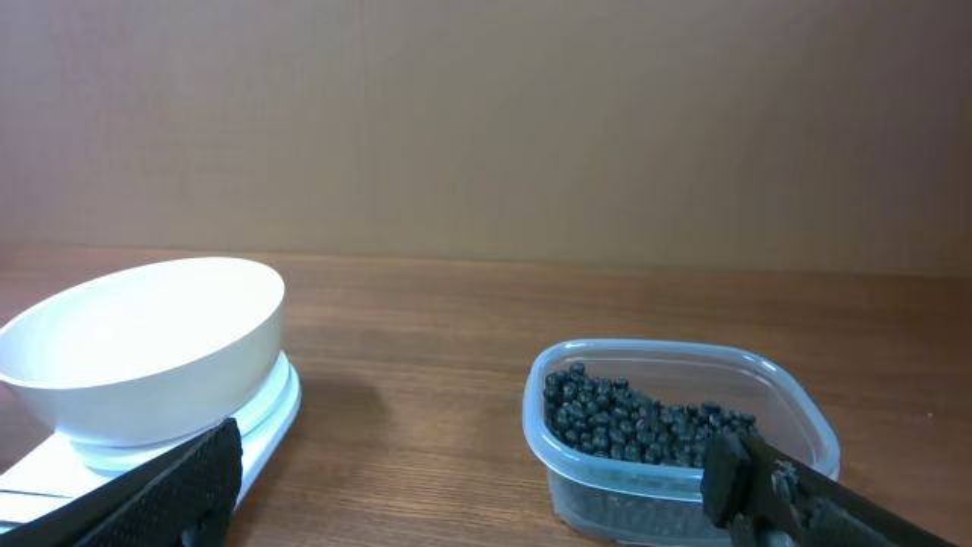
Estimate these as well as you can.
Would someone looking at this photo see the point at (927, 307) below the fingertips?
no

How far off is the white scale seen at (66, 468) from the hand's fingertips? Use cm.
~34.4 cm

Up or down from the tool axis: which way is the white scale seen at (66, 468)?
down

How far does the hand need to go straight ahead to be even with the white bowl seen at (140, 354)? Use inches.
~9.4 in

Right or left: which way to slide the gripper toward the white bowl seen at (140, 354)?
left

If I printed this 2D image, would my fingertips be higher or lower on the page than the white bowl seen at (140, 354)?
lower

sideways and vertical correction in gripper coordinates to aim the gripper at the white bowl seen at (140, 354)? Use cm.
left: 26.1 cm / down: 14.0 cm

